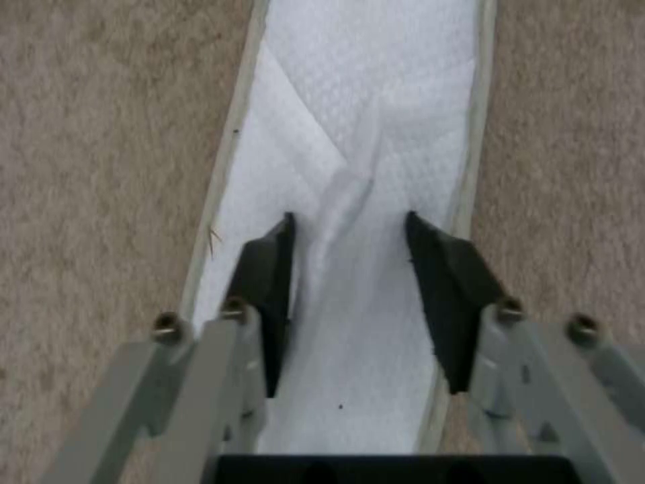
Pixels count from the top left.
The camera sees the surface at (231, 25) at a depth of 137 mm.
The estimated depth of the surface at (386, 260) from the camera is 134 mm.
In this image, the depth of the surface at (489, 253) is roughly 134 mm.
From the lens, the surface at (509, 76) is about 128 mm away.
The surface at (585, 89) sits 126 mm from the camera.
The z-distance from the camera to the surface at (457, 435) is 135 mm.
Relative to the camera, the surface at (501, 173) sits at a depth of 131 mm.
